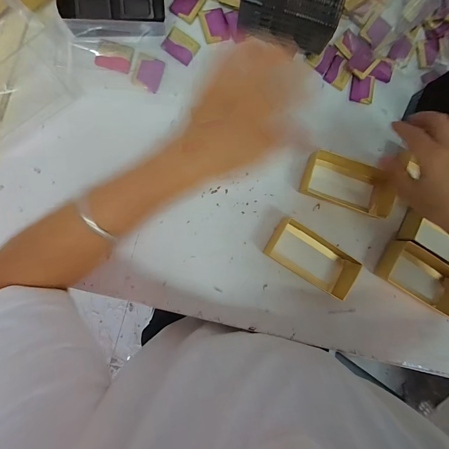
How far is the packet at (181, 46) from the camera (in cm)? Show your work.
Endpoints: (166, 36), (194, 55)
Real span ≈ 4.3 cm
Span in the image = sqrt((194 - 166)^2 + (55 - 36)^2) = 34 px
Focal length ≈ 270 px
Depth = focal length * real span / span in the image = 270 * 4.3 / 34 = 34.1 cm
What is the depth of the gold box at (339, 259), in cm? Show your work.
Endpoints: (272, 232), (353, 284)
Real span ≈ 12.6 cm
Span in the image = sqrt((353 - 272)^2 + (284 - 232)^2) = 96 px
Depth = focal length * real span / span in the image = 270 * 12.6 / 96 = 35.4 cm
